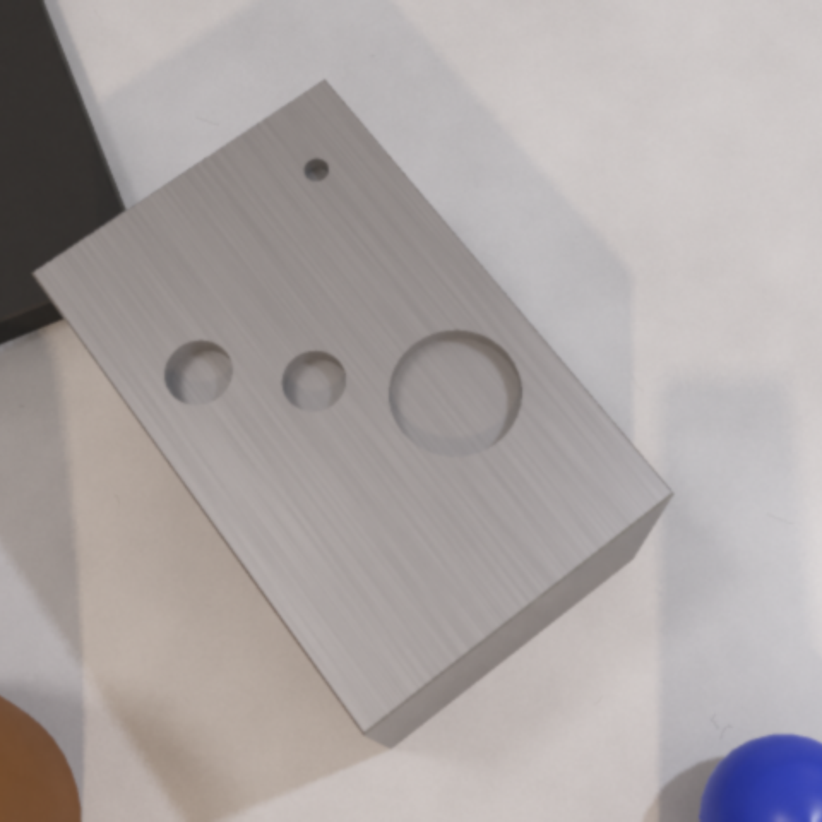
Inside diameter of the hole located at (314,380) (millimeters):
13 millimeters
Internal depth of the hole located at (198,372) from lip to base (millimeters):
6 millimeters
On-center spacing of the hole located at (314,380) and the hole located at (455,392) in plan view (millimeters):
30 millimeters
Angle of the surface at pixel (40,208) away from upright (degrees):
90°
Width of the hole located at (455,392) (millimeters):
28 millimeters
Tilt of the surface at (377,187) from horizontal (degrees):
0°
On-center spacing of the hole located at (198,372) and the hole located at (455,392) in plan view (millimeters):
54 millimeters
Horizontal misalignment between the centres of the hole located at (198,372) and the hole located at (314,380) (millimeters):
24 millimeters
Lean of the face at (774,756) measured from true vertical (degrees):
38°
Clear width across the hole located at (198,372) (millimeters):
14 millimeters
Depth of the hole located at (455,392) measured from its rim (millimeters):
5 millimeters
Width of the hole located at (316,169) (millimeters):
6 millimeters
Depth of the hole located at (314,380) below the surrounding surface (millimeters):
6 millimeters
